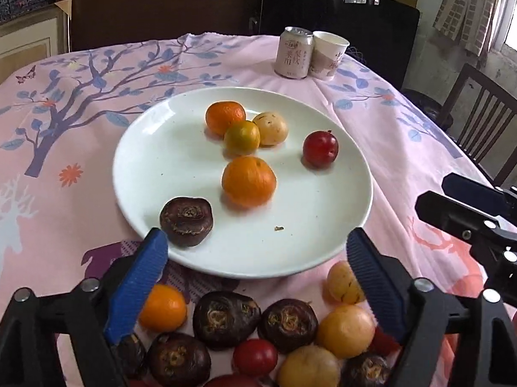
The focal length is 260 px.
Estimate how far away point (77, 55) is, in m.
0.467
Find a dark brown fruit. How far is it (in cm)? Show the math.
Location: (186, 221)
Opposite edges: (159, 222), (213, 222)
Size in the image = 213 - 159 = 54 px
Actual size: about 4.2 cm
Depth = focal length * actual size / size in the image = 260 * 4.2 / 54 = 20.2 cm
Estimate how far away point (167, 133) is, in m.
0.286
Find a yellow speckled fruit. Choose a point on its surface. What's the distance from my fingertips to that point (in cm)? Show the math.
Where the fingertips would meet: pixel (255, 231), depth: about 13.1 cm
Yellow speckled fruit: pixel (271, 128), depth: about 28.9 cm
Ahead = object depth - fingertip depth = 28.9 - 13.1 = 15.8 cm
Right of the fingertips: about 1.7 cm
Down from the fingertips: about -7.3 cm
Distance = sqrt(ahead^2 + right^2 + down^2) = sqrt(15.8^2 + 1.7^2 + (-7.3)^2) = 17.5 cm
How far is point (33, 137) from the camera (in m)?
0.270
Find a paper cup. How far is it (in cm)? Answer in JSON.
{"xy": [330, 54], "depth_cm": 44.8}
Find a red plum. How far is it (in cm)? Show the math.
Location: (320, 150)
Opposite edges: (320, 130), (320, 169)
Size in the image = 169 - 130 = 39 px
Actual size: about 4.3 cm
Depth = focal length * actual size / size in the image = 260 * 4.3 / 39 = 28.7 cm
